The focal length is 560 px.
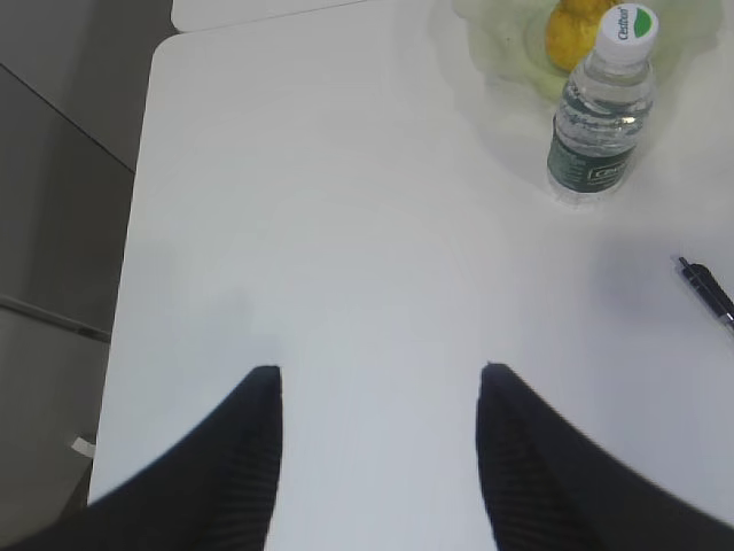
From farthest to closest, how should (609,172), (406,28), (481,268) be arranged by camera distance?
(406,28)
(481,268)
(609,172)

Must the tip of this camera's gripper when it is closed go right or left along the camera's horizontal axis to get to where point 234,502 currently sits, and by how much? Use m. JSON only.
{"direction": "left", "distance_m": 0.022}

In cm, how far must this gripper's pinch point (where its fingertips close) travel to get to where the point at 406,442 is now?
33.0

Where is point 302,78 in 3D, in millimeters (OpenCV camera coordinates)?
(-68, -184, 584)

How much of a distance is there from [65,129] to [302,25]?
0.701 meters

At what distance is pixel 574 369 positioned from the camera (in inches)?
16.75

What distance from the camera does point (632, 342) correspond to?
42.4 centimetres

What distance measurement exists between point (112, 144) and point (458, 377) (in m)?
1.057

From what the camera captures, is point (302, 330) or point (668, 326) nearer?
point (668, 326)

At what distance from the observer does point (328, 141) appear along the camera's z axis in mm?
548

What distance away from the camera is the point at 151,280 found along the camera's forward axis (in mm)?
531

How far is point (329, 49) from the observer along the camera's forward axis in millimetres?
590

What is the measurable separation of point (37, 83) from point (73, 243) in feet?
0.957

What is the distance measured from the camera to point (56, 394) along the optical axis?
97.1 cm

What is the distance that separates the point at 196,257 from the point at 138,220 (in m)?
0.081

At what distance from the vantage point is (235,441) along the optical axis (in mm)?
87

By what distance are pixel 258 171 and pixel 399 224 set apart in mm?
155

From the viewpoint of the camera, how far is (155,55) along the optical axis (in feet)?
2.096

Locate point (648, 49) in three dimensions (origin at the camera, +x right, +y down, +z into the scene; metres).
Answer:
(0.159, -0.117, 0.322)

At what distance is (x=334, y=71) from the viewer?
0.578m

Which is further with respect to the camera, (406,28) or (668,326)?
(406,28)

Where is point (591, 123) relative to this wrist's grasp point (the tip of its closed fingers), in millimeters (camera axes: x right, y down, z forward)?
(145, -120, 255)

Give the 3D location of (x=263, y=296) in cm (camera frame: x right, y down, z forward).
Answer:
(-9.3, 3.5, 50.1)

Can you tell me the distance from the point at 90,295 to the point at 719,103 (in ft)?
3.438

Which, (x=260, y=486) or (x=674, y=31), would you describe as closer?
(x=260, y=486)

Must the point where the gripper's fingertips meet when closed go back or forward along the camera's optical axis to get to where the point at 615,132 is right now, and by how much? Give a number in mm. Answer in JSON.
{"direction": "forward", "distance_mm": 255}

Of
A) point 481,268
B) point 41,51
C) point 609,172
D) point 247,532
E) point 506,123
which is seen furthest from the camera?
point 41,51
